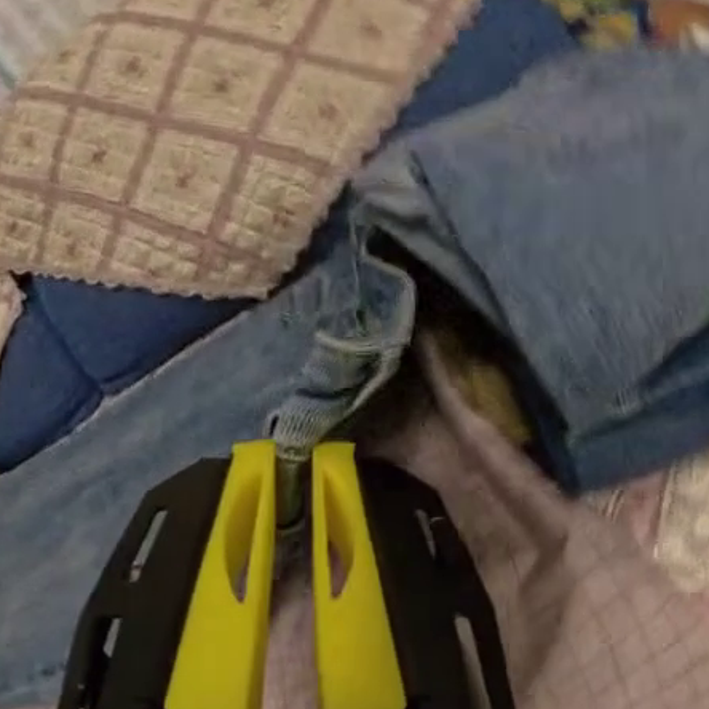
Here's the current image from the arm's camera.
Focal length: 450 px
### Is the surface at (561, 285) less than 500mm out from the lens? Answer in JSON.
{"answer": true}

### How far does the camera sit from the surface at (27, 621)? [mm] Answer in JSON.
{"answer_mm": 471}

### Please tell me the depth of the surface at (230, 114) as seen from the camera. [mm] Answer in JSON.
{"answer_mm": 761}

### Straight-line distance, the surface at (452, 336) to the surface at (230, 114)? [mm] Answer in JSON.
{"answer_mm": 613}

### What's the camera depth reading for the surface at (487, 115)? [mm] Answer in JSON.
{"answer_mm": 449}

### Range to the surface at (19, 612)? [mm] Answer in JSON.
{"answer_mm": 496}

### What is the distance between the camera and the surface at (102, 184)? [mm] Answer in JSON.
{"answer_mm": 791}

